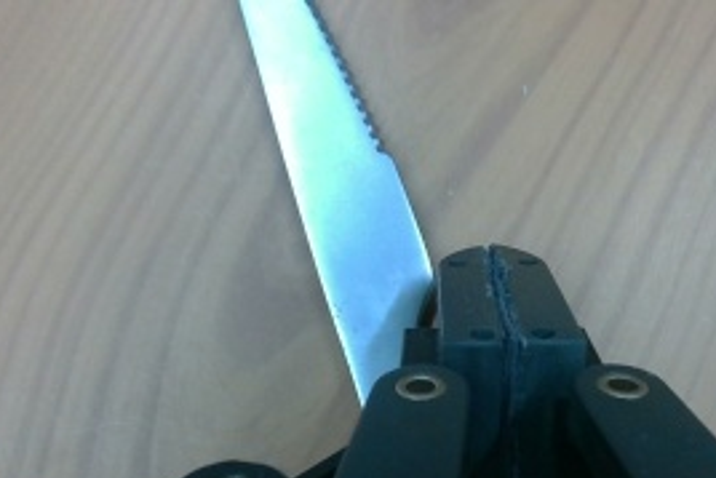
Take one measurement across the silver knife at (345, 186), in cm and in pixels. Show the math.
True size: about 2.0 cm
Endpoints: (298, 202), (394, 171)
Apparent size = sqrt((394 - 298)^2 + (202 - 171)^2) = 101 px
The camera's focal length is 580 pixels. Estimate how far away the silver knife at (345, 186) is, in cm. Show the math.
Distance from the camera = focal length * true size / apparent size = 580 * 2.0 / 101 = 11.5 cm
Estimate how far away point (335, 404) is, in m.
0.112
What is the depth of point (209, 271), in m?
0.113
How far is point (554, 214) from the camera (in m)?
0.116
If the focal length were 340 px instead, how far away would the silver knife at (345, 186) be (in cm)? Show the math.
Distance from the camera = focal length * true size / apparent size = 340 * 2.0 / 101 = 6.7 cm
